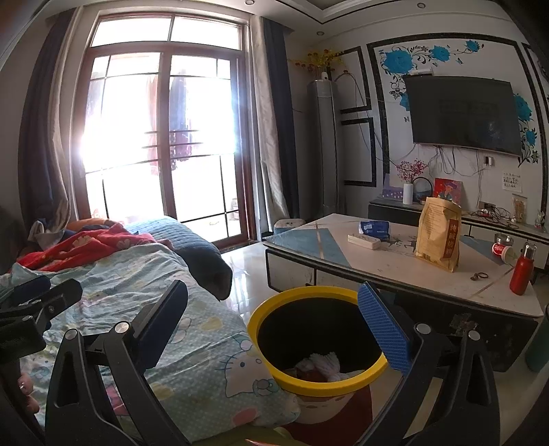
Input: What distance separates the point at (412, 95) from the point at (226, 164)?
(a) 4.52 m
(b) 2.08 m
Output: b
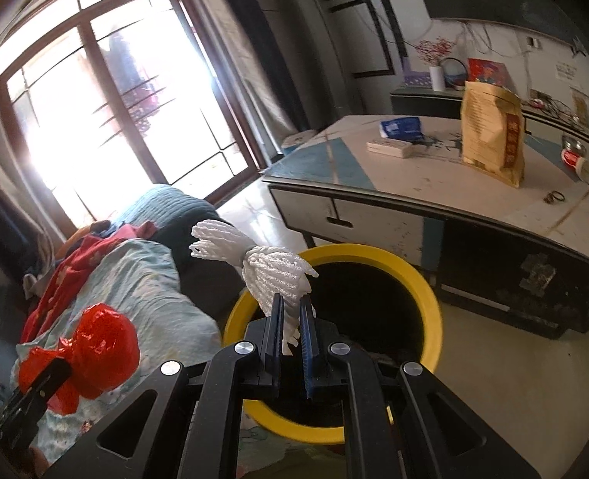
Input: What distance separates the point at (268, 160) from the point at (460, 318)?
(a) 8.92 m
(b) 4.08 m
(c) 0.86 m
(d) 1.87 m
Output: d
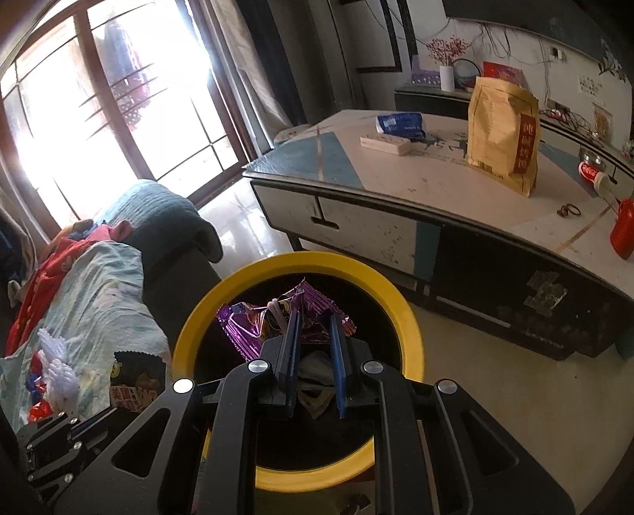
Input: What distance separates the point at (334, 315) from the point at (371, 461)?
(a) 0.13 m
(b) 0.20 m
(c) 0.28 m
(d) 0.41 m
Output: a
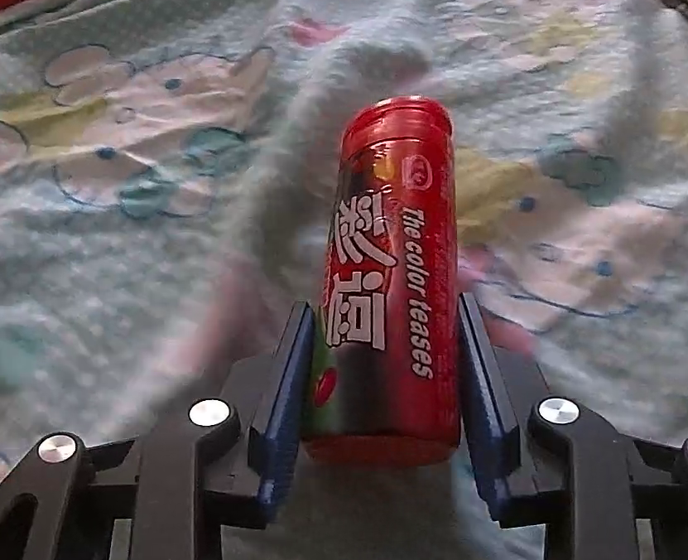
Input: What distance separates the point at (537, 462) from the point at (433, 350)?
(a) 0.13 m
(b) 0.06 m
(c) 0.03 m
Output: c
